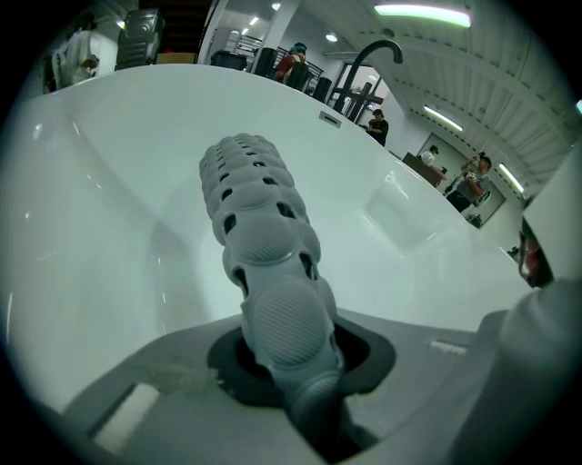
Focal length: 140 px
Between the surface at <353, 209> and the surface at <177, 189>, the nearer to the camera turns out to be the surface at <177, 189>.
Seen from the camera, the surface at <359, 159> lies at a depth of 22.7 in.
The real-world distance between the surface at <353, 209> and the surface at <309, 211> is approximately 15.2 in.
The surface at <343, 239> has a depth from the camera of 26.3 in.
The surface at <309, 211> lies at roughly 23.6 in from the camera.
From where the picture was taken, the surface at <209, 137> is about 9.4 in away.
